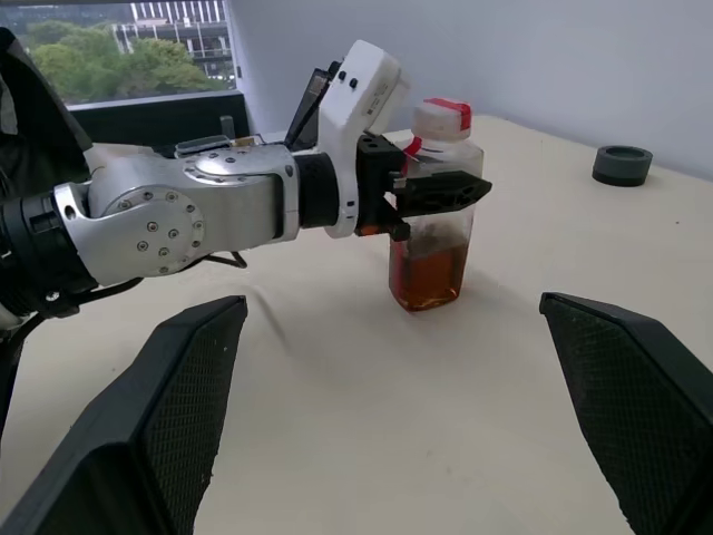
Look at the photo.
Q1. Tell me how far into the scene pixel 174,200 sits, measured from the camera. Answer in cm.
A1. 23.6 centimetres

Q2. Is pixel 651,457 in front of pixel 412,202, as seen from the camera? (yes/no)
A2. yes

Q3. quick q: pixel 429,175 farther from cam than pixel 62,225? (yes/no)
A3. yes

Q4. Depth of pixel 398,344 from the viewer in cm?
A4. 33.1 centimetres

Q5. Compute the norm of the vector from pixel 429,175 to pixel 651,457. Answer in cm.
A5. 24.0 centimetres

Q6. What's the camera depth reading for pixel 334,406 in cm?
A6. 28.5 centimetres

Q7. Find the distance between pixel 174,200 and pixel 412,202. Answer in cm.
A7. 14.7 centimetres

